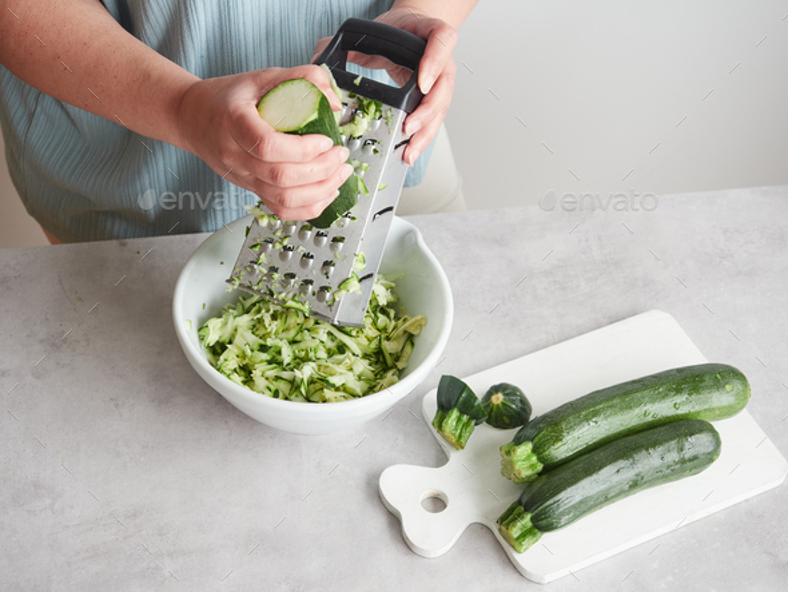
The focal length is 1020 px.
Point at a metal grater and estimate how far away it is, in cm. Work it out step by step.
Pixel: (374, 211)
Opposite edges: (302, 302), (401, 30)
Size in the image = √((401 - 302)² + (302 - 30)²) = 289 px
Physical size ≈ 22.6 cm
Distance from the camera = focal length · physical size / size in the image = 1020 · 22.6 / 289 = 79.8 cm
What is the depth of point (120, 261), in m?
0.957
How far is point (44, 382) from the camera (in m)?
0.861
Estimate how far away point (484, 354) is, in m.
0.916
